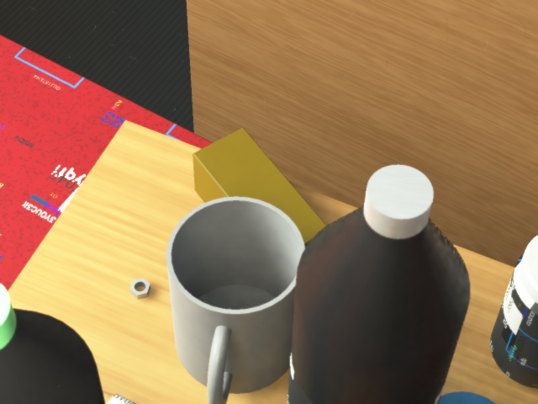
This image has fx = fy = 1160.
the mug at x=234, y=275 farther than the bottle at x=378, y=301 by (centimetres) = 29
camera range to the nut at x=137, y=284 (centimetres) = 85
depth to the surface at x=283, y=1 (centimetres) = 123
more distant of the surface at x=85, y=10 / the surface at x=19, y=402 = surface at x=85, y=10
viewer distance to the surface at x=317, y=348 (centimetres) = 58
